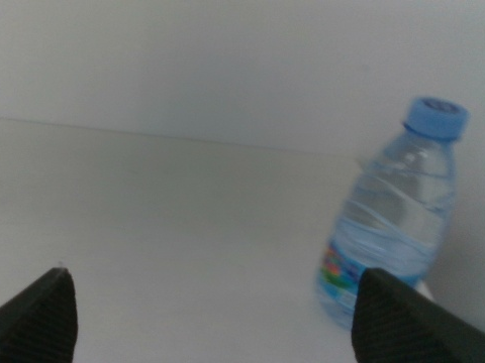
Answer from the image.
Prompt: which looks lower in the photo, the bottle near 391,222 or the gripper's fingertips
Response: the gripper's fingertips

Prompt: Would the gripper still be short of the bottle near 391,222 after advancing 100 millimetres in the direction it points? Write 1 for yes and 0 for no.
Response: 1

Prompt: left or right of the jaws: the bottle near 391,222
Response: right

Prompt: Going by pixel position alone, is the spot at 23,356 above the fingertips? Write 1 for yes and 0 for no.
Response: 0

